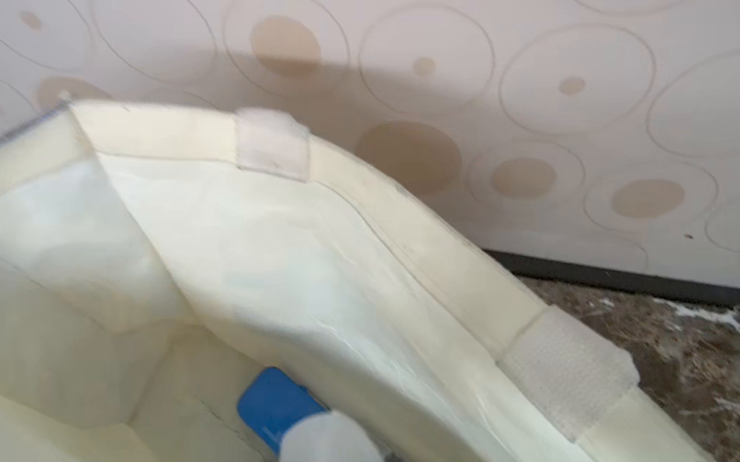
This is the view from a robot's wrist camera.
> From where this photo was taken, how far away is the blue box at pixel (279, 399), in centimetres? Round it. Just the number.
40
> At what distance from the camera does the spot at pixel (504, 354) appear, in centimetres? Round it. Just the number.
20
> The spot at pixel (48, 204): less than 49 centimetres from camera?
Yes
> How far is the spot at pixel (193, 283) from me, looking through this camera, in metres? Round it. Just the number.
0.33
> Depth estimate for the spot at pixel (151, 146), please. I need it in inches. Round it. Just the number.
9
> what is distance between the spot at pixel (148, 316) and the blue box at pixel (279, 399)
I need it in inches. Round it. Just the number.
5
